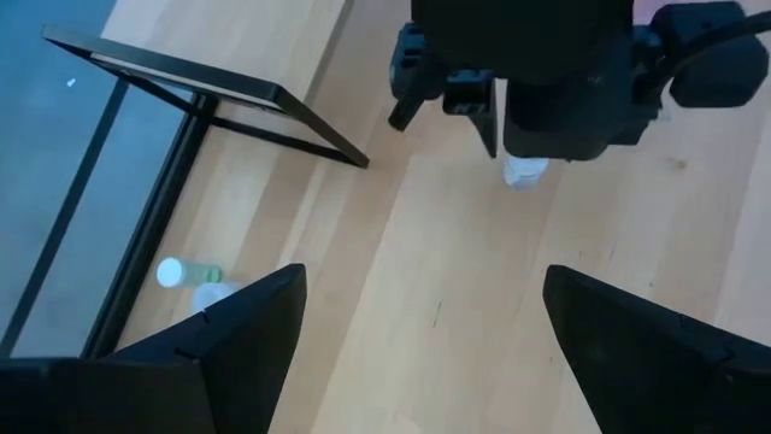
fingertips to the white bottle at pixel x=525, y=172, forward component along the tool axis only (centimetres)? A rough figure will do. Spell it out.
Twenty-one centimetres
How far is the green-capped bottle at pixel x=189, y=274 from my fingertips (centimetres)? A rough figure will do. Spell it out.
Thirty-three centimetres
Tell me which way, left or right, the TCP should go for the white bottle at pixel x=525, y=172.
Right
